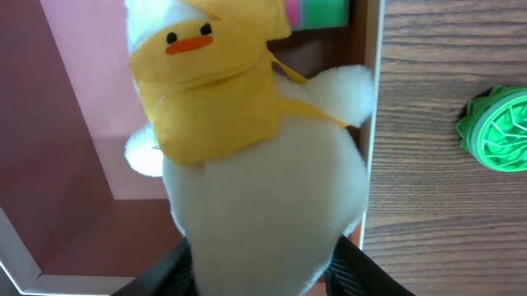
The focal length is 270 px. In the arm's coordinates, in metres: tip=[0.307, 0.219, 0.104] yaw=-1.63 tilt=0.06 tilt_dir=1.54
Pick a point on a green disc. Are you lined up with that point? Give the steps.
Green disc: pixel (491, 128)
Where the gripper would land: (260, 244)
Offset right in the picture ≈ 0.132 m
Offset up in the picture ≈ 0.016 m
Picture right, in the arm's axes = (cos(yaw), sin(yaw)) = (cos(-1.63), sin(-1.63)) = (-0.059, -0.998)
Picture up, in the arm's axes = (-sin(yaw), cos(yaw)) = (0.998, -0.059)
Move = offset right × picture right + offset up × picture up = 0.132 × (-0.059, -0.998) + 0.016 × (0.998, -0.059) = (0.008, -0.133) m
Target = tip + move = (0.307, 0.219) + (0.008, -0.133) = (0.315, 0.086) m
Length of the move = √(0.008² + (-0.133)²) = 0.133 m
Lined up (within 0.02 m)? 0.133 ≥ 0.02, so no
